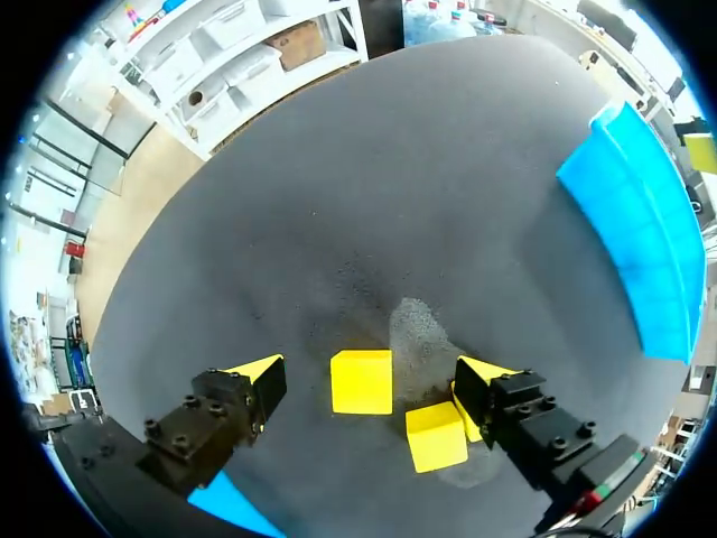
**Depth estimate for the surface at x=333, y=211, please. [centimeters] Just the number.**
15.4

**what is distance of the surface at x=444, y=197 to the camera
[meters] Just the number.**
0.148

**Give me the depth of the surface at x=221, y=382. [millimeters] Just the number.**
65

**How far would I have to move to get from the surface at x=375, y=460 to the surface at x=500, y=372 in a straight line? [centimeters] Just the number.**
10.8

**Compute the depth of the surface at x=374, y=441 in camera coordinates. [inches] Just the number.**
5.0

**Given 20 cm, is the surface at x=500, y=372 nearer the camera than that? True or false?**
True.

